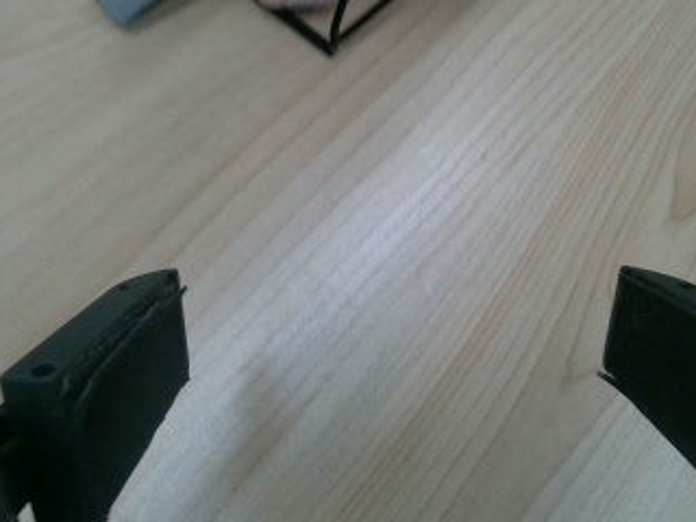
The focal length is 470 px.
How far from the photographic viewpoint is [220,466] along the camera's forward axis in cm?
13.6

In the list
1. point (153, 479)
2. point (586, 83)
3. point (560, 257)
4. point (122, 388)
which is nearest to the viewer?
point (122, 388)

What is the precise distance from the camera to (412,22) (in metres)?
0.19

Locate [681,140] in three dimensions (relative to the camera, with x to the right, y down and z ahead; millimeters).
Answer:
(123, -45, 174)

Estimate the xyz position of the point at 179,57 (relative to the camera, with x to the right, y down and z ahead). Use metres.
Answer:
(-0.065, -0.078, 0.180)

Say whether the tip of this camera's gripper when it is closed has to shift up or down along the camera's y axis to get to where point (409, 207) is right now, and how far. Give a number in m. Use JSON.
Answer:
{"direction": "up", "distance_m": 0.026}

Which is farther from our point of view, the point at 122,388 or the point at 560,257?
the point at 560,257

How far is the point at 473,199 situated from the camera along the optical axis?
165 millimetres

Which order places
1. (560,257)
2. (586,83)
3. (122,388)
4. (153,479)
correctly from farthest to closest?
(586,83), (560,257), (153,479), (122,388)

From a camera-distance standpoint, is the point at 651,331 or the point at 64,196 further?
the point at 64,196

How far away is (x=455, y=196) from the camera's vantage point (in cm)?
16.5

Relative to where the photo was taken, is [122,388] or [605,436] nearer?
[122,388]

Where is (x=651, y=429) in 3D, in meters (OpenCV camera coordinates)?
(0.091, 0.051, 0.141)

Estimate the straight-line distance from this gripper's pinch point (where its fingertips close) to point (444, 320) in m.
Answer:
0.04

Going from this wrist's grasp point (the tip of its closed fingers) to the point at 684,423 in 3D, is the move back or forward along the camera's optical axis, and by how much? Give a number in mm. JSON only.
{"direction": "back", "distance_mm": 36}

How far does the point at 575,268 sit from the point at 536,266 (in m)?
0.01

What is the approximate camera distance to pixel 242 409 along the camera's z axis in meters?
0.14

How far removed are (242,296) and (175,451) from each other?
0.162 feet

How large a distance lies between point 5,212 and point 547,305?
0.603ft

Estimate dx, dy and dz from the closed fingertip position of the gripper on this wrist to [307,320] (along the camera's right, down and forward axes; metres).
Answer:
(-0.021, 0.011, 0.036)

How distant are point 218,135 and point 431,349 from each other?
105mm

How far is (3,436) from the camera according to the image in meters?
0.06

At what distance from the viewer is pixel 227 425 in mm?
139

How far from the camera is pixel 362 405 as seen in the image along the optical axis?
0.465 feet

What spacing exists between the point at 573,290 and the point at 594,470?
55mm

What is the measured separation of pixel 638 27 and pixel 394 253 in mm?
142

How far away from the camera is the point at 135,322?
0.08 metres
